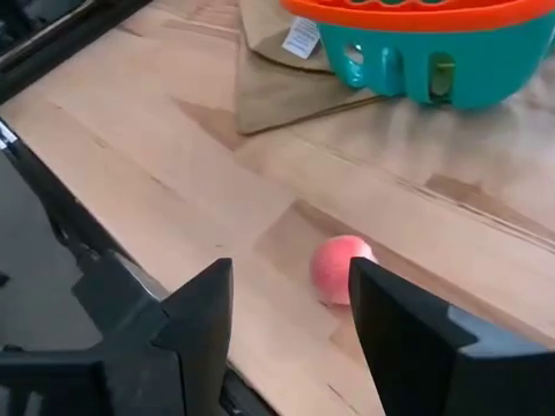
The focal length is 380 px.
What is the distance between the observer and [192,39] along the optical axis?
1.334ft

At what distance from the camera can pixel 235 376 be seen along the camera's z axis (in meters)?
0.176

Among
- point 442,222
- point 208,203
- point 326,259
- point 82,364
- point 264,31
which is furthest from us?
point 264,31

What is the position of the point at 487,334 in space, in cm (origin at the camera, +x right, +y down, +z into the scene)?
(3.5, 2.1, 6.4)

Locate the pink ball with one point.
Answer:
(345, 268)

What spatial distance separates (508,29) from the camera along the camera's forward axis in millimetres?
180

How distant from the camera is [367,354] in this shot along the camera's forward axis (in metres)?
0.093

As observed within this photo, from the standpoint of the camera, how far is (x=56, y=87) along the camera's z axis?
0.434m

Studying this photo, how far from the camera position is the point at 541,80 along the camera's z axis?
0.780 ft

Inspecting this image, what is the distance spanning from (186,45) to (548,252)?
0.375 m

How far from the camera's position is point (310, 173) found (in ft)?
0.793

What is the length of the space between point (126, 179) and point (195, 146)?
0.199ft

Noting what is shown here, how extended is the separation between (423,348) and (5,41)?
2.077 ft

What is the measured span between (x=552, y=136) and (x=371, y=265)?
6.97 inches

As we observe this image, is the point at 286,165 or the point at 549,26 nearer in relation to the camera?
the point at 549,26

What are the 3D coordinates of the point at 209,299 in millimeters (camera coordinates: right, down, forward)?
(-14, 19, 77)

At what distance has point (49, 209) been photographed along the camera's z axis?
0.294 meters

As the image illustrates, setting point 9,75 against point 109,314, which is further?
point 9,75
